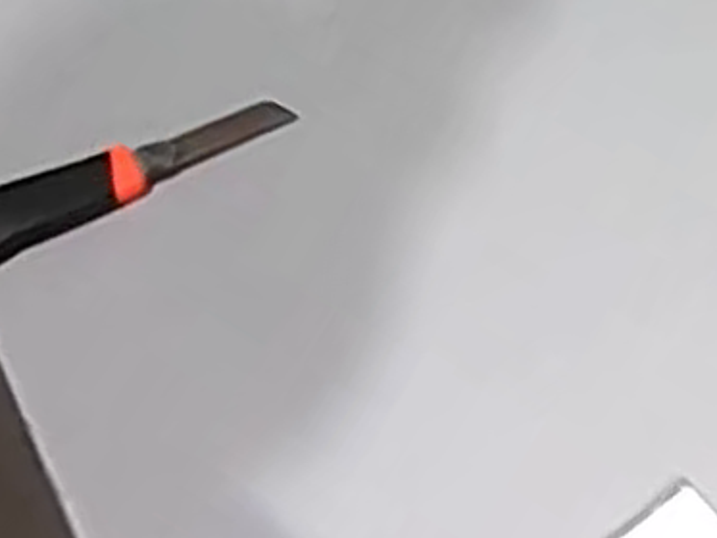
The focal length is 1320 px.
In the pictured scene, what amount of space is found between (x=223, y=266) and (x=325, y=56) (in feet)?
0.456

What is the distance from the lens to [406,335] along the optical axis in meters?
0.729

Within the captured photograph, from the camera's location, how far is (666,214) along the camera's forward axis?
736mm

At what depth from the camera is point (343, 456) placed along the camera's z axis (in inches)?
27.91

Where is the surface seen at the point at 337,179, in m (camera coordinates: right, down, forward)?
(-0.012, -0.051, 0.755)

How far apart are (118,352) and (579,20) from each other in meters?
0.318

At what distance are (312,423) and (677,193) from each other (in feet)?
0.790

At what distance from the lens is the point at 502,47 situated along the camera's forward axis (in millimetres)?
757

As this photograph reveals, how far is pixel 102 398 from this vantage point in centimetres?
70.4

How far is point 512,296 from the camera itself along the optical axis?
2.405 ft

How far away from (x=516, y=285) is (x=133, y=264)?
21.0 centimetres

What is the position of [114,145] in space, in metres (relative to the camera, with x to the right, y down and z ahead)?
(-0.136, -0.069, 0.751)

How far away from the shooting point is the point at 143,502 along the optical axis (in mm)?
682

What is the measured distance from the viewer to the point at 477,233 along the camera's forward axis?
0.738 m

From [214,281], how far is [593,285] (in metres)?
0.210

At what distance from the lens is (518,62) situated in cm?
75.3

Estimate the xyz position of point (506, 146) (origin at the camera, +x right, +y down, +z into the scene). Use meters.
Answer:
(0.083, -0.069, 0.744)

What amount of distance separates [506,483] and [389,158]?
0.637 feet
